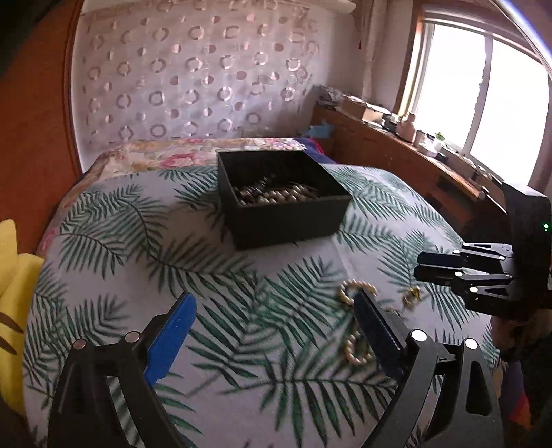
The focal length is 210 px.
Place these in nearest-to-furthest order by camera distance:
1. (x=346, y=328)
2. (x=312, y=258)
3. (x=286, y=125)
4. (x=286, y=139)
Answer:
(x=346, y=328)
(x=312, y=258)
(x=286, y=139)
(x=286, y=125)

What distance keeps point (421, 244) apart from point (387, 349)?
273 millimetres

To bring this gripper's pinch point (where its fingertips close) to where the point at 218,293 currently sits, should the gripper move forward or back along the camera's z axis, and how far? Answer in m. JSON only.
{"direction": "forward", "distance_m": 0.043}

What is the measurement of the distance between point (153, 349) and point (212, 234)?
0.559ft

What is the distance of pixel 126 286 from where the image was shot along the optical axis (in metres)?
0.157

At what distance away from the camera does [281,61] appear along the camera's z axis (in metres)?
1.513

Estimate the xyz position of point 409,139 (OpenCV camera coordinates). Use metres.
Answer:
(1.050, -0.746, 1.308)

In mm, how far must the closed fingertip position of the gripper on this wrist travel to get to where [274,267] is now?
73

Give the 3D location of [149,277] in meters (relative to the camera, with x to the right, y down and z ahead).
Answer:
(-0.117, 0.040, 0.169)

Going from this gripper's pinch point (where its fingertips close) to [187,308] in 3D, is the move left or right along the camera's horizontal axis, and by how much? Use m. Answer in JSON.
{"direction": "left", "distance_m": 0.044}

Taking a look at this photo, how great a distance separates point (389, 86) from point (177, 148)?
1.930 metres

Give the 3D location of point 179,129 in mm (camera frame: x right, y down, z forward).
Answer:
(-896, -982, 1665)

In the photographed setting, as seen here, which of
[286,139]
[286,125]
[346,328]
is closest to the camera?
[346,328]

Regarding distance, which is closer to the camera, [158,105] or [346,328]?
[346,328]

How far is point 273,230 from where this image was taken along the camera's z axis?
0.680ft

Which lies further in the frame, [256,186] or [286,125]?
[286,125]

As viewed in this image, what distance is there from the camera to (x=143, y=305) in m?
0.149

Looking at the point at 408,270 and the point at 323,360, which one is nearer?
the point at 323,360

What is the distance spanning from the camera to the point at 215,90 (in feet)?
5.052

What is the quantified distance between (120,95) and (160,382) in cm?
213.8

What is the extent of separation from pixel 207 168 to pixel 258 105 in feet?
6.033

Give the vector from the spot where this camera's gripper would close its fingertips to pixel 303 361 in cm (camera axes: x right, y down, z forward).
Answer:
(2.1, 6.1, 0.9)

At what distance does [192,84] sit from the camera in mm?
1422

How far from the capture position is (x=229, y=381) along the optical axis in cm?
12.0

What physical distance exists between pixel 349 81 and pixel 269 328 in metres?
2.475

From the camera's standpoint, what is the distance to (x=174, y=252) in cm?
19.7

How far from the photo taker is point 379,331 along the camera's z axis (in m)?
0.075
